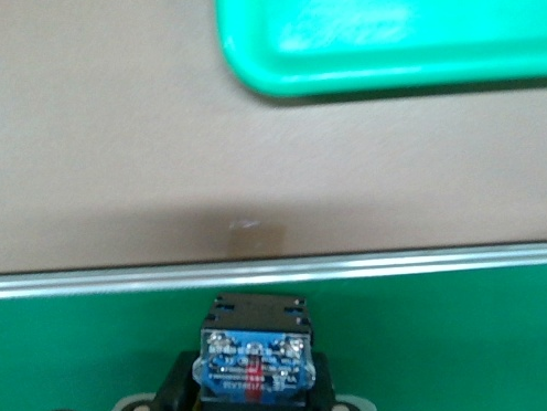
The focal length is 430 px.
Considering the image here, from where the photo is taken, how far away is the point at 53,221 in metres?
0.24

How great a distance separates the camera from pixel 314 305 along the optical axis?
16.3 centimetres

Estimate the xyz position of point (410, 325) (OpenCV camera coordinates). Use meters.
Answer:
(0.053, 0.047, 0.163)

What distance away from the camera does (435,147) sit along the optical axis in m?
0.22

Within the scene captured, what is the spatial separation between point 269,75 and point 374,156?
70 millimetres

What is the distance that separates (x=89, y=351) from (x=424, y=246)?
0.560ft

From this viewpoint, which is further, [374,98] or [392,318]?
[374,98]

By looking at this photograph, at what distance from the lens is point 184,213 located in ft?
0.76

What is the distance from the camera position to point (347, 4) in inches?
8.48

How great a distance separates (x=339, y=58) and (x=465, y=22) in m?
0.07

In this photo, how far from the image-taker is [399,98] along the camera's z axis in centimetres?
22.1

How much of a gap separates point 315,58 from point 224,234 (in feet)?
0.34

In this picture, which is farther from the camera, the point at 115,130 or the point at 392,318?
the point at 115,130

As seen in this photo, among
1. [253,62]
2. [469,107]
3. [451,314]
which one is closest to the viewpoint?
[451,314]

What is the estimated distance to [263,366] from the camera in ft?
0.41

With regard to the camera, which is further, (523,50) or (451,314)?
(523,50)

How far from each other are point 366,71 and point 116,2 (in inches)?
5.17

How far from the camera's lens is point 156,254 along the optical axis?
0.24 meters

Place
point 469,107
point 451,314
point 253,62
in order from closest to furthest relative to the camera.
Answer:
point 451,314
point 253,62
point 469,107

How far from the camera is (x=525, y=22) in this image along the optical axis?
0.21 m

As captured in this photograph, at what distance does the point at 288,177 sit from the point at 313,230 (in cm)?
3.2

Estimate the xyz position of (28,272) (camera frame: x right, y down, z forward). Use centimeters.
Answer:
(-13.8, 3.8, 24.0)

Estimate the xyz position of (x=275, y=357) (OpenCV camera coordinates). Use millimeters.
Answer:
(1, 45, 126)
